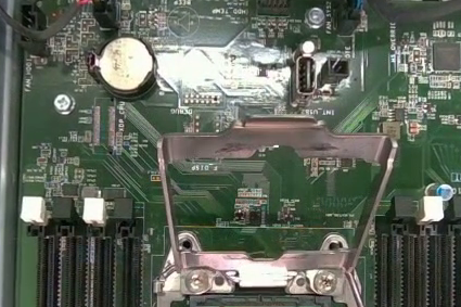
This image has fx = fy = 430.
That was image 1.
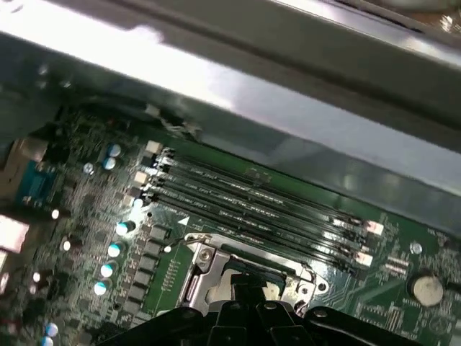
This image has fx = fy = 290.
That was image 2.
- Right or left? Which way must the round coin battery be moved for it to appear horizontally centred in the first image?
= right
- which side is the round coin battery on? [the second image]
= right
